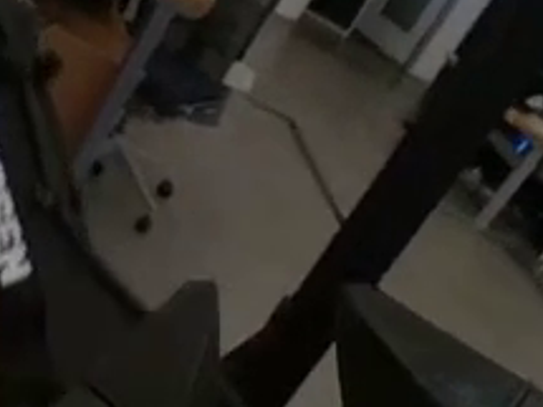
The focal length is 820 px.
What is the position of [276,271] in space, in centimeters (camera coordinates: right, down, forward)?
(1.5, 27.8, 338.3)

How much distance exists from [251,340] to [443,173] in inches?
7.36

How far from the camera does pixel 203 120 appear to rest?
3.062 meters

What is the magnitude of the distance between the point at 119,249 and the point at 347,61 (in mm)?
3522

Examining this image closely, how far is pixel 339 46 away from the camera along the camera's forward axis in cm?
597.8

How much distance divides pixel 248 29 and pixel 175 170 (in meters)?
0.928

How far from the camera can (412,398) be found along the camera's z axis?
80 mm

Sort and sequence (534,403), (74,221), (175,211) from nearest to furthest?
(534,403) → (74,221) → (175,211)

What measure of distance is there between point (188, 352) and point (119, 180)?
3.231m

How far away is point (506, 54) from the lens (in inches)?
19.81

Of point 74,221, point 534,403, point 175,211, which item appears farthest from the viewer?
point 175,211

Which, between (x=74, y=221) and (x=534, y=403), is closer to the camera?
(x=534, y=403)

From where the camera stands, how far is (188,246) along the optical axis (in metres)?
3.124

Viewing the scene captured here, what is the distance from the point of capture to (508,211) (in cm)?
568.4

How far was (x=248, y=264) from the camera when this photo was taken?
3292 millimetres

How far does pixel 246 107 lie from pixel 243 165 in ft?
2.877

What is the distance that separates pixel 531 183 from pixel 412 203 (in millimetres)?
5319

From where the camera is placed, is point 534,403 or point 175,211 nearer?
point 534,403

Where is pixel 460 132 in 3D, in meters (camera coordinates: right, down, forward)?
(0.118, -0.045, 0.525)

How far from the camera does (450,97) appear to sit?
1.711 ft

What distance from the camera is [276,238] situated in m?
3.643

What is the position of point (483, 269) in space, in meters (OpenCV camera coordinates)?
(1.196, 0.370, 4.750)
